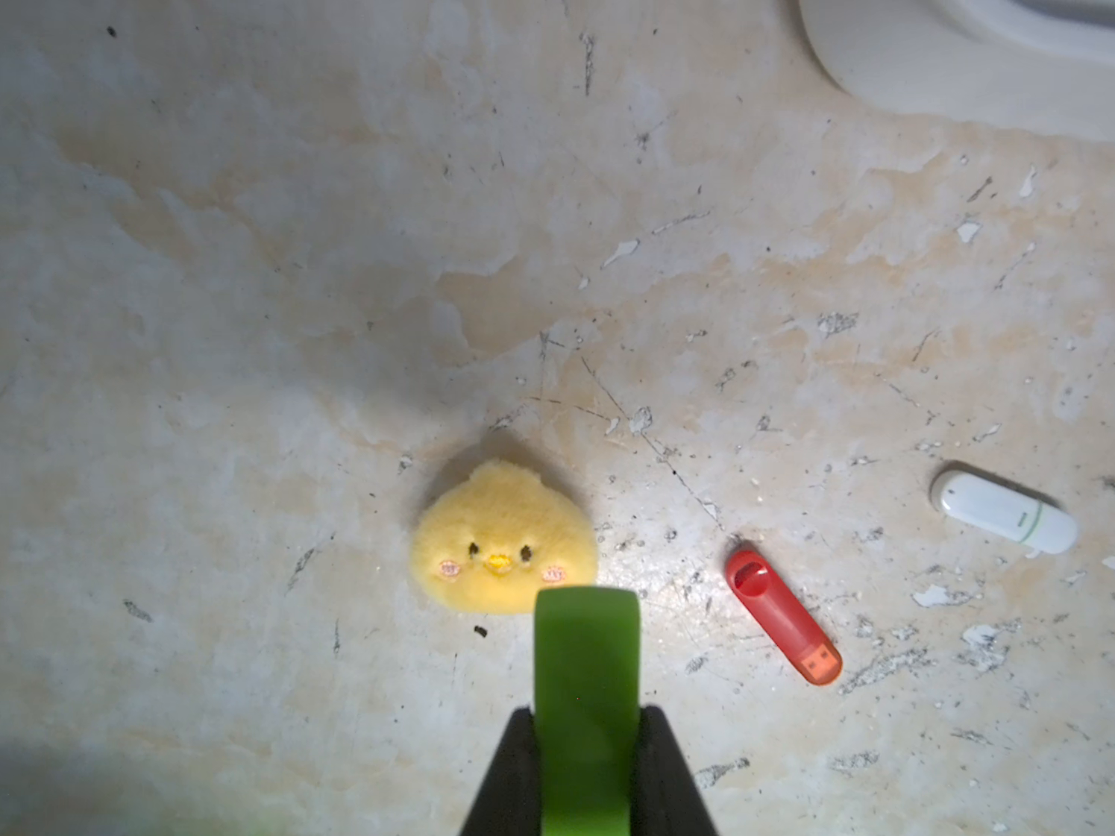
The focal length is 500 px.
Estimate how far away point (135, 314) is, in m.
0.17
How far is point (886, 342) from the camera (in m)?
0.18
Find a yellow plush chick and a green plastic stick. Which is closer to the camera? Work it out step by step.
Yellow plush chick: pixel (501, 544), depth ≈ 15.9 cm
Green plastic stick: pixel (588, 647), depth ≈ 8.1 cm
Depths: 8.1 < 15.9
Answer: green plastic stick
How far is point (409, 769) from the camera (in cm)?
20.5
